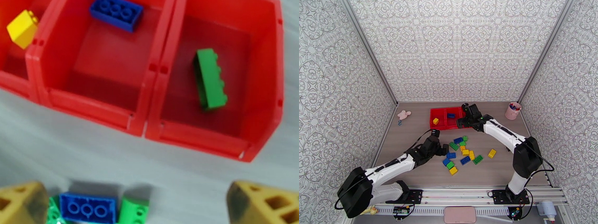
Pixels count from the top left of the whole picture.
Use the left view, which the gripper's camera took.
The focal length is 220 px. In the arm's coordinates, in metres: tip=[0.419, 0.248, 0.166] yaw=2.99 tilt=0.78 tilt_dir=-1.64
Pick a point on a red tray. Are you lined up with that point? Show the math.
Red tray: pixel (161, 68)
Where the gripper would land if lowered vertically: (154, 170)
Offset right in the image ≈ 0.011 m
Offset up in the image ≈ 0.089 m
Image right, in the arm's axes = (cos(yaw), sin(yaw)) = (cos(2.99), sin(2.99)) = (-0.989, 0.151)
Image up, in the arm's axes = (-sin(yaw), cos(yaw)) = (-0.151, -0.989)
Move = offset right × image right + offset up × image up = 0.011 × (-0.989, 0.151) + 0.089 × (-0.151, -0.989) = (-0.024, -0.086) m
New position = tip + move = (0.419, 0.248) + (-0.024, -0.086) = (0.395, 0.162) m
Length of the move = √((-0.024)² + (-0.086)²) = 0.089 m
Lined up (within 0.02 m)? 0.089 ≥ 0.02, so no
